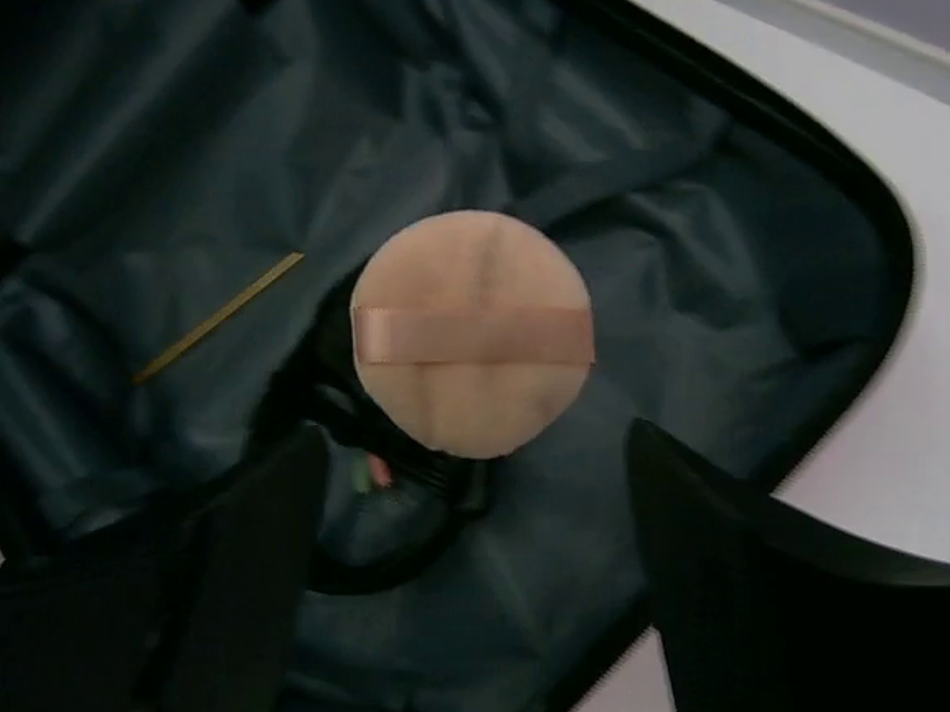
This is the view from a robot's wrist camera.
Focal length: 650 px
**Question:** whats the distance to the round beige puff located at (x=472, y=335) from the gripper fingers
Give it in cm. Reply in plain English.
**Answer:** 3 cm, roughly.

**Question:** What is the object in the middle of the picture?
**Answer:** A round powder puff

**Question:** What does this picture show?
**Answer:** A round beige puff with a satin band sits above an open dark fabric bag or case on a white surface, with dark gripper fingers at the lower edges.

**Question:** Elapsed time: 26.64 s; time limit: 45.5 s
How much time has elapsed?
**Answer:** 26.64 s

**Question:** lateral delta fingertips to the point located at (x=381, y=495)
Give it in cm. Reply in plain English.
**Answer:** Around 6 cm left.

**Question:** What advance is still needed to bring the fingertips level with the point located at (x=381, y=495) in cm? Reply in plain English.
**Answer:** Approx. 10 cm.

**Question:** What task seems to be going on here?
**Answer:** The gripper seems to be putting a powder puff into a dark bag or taking it out.

